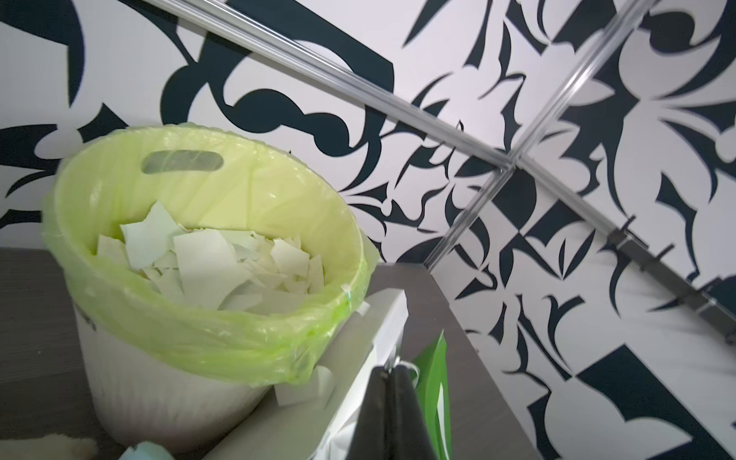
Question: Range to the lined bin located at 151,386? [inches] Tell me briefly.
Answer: Depth: 9.7 in.

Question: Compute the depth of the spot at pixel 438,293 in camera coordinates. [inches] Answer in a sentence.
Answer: It's roughly 36.1 in from the lens.

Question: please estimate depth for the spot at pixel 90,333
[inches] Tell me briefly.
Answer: Somewhere near 8.9 in.

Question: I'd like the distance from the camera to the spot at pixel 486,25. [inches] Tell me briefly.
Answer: Looks like 20.2 in.

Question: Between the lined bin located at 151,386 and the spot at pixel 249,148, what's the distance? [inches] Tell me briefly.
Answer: Just about 10.5 in.

